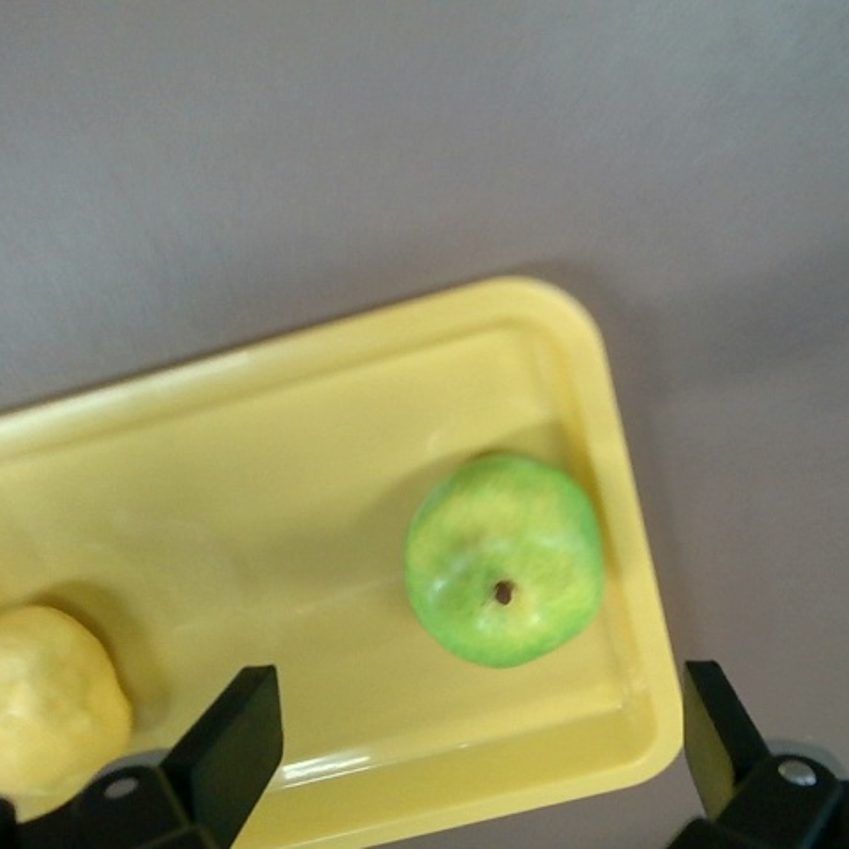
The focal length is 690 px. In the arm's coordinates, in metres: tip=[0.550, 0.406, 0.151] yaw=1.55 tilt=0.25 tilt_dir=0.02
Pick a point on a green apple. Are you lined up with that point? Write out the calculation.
Green apple: pixel (506, 538)
Going straight down, the gripper lands at: (493, 478)
Offset right in the picture ~ 0.004 m
Offset up in the picture ~ -0.014 m
Picture right, in the arm's axes = (cos(yaw), sin(yaw)) = (cos(1.55), sin(1.55)) = (0.021, 1.000)
Picture up, in the arm's axes = (-sin(yaw), cos(yaw)) = (-1.000, 0.021)
Move = offset right * picture right + offset up * picture up = 0.004 * (0.021, 1.000) + (-0.014) * (-1.000, 0.021) = (0.014, 0.004) m
New position = tip + move = (0.550, 0.406) + (0.014, 0.004) = (0.564, 0.410) m
Length of the move = sqrt(0.014**2 + 0.004**2) = 0.015 m
Lined up (within 0.02 m)? 0.015 < 0.02, so yes
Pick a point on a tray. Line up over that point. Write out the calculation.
Tray: pixel (211, 508)
Going straight down, the gripper lands at: (493, 478)
Offset right in the picture ~ -0.129 m
Offset up in the picture ~ -0.030 m
Picture right, in the arm's axes = (cos(yaw), sin(yaw)) = (cos(1.55), sin(1.55)) = (0.021, 1.000)
Picture up, in the arm's axes = (-sin(yaw), cos(yaw)) = (-1.000, 0.021)
Move = offset right * picture right + offset up * picture up = -0.129 * (0.021, 1.000) + (-0.030) * (-1.000, 0.021) = (0.027, -0.130) m
New position = tip + move = (0.550, 0.406) + (0.027, -0.130) = (0.577, 0.276) m
Length of the move = sqrt(0.027**2 + (-0.130)**2) = 0.133 m
Lined up already (within 0.02 m)? 0.133 >= 0.02, so no
